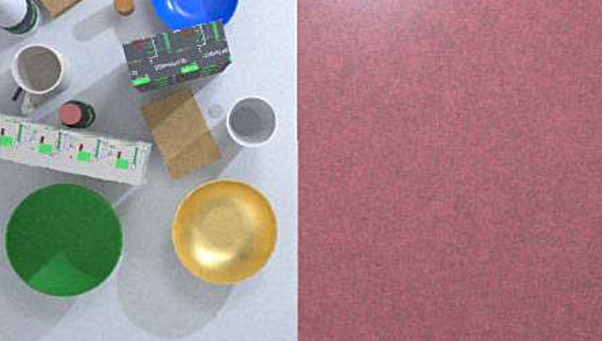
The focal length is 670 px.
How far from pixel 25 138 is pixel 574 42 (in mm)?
1774

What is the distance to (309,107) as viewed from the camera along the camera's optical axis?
6.533 feet

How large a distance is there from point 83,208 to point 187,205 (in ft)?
0.564

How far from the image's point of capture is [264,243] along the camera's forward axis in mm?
1136

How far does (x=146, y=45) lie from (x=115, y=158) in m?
0.161

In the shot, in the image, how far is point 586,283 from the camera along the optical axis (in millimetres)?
2195

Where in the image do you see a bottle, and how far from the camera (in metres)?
(7, 7), 0.906 metres

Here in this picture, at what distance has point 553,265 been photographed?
217.0cm

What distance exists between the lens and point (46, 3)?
1.043m

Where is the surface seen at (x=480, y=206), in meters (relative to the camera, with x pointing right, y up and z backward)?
(0.551, -0.111, -2.111)

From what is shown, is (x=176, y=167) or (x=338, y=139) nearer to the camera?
(x=176, y=167)

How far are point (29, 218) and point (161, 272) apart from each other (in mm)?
233

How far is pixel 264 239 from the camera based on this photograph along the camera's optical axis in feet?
3.734

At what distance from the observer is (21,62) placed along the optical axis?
1020 mm

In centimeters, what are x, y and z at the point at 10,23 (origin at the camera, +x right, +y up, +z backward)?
(-41.5, 20.9, -93.9)

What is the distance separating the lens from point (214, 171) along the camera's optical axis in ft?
3.747

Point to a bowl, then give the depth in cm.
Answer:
(63, 240), 110.0 cm

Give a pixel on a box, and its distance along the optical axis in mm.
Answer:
[45,145], 897 mm
